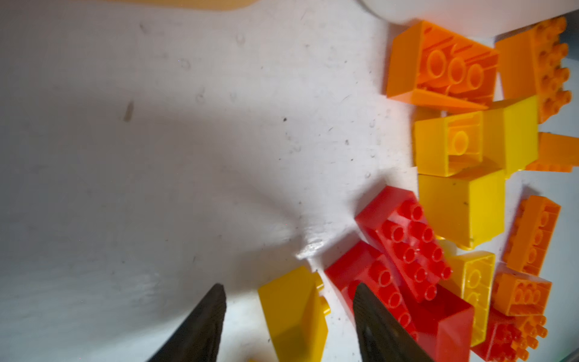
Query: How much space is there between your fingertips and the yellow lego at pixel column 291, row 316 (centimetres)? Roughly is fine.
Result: 1cm
